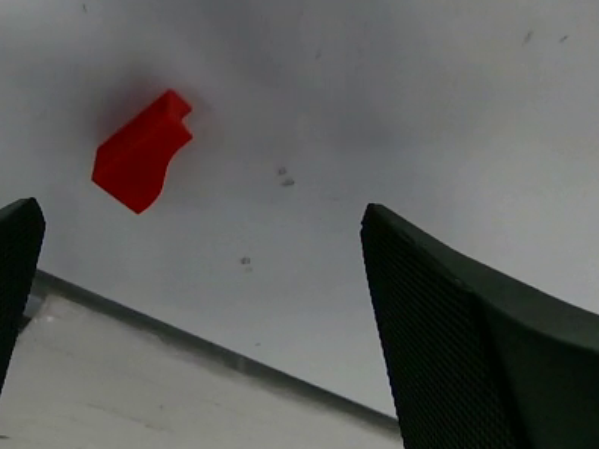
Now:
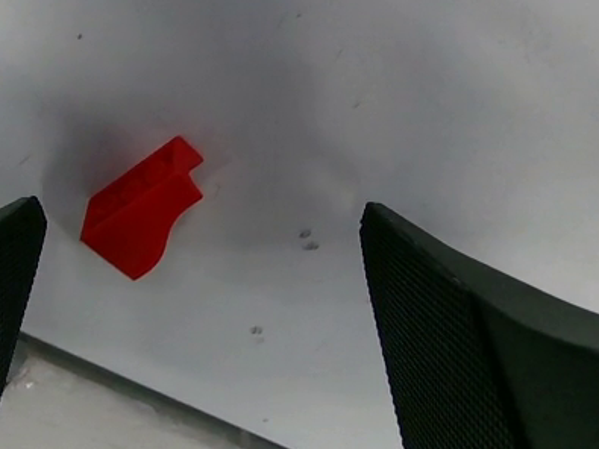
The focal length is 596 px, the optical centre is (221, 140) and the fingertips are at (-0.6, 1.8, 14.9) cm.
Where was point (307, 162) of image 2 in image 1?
[281, 108]
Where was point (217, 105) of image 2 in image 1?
[203, 61]
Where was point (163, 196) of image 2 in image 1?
[159, 140]
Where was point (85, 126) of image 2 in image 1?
[93, 82]
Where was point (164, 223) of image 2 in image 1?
[161, 164]
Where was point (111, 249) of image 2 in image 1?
[118, 187]
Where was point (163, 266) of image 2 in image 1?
[161, 200]
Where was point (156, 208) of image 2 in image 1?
[155, 151]
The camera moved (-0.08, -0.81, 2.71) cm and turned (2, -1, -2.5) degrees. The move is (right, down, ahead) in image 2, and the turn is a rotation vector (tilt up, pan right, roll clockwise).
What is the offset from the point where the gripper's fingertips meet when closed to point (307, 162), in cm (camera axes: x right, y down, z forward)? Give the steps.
Match in image 1: (281, 108)
Lens distortion: small
With the camera's turn undone = (281, 108) rotated by (-2, 1, 2.5) degrees = (292, 132)
Parallax in y = 132 - 162 = -30 px
Pixels from centre = 132 - 140 = -8 px
Depth = (focal length × move down - pixels from centre × move ahead) / parallax = (596 × (-0.81) - (-8) × 2.71) / (-30) = (-482.76 - (-21.68)) / (-30) = -461.08 / (-30) = 15.4 cm
Right of the camera = (x - centre x) × depth / focal length = (307 - 221) × 15.4 / 596 = 2.2 cm
Down from the camera = (y - centre y) × depth / focal length = (162 - 140) × 15.4 / 596 = 0.6 cm
From the fingertips = (right, down, depth) - fingertips = (2.2, 0.6, 15.4) - (-0.6, 1.8, 14.9) = (2.8, -1.2, 0.5) cm
Is that point where the fingertips would close? maybe
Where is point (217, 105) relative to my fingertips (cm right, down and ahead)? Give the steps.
Match in image 1: (203, 61)
Lens distortion: small
With the camera's turn undone = (203, 61) rotated by (-2, 1, 2.5) degrees = (216, 82)
Parallax in y = 82 - 105 = -23 px
Pixels from centre = 82 - 140 = -58 px
Depth = (focal length × move down - pixels from centre × move ahead) / parallax = (596 × (-0.81) - (-58) × 2.71) / (-23) = (-482.76 - (-157.18)) / (-23) = -325.58 / (-23) = 14.2 cm
Right of the camera = (x - centre x) × depth / focal length = (217 - 221) × 14.2 / 596 = -0.1 cm
Down from the camera = (y - centre y) × depth / focal length = (105 - 140) × 14.2 / 596 = -0.8 cm
From the fingertips = (right, down, depth) - fingertips = (-0.1, -0.8, 14.2) - (-0.6, 1.8, 14.9) = (0.5, -2.6, -0.7) cm
Is that point where the fingertips would close? no
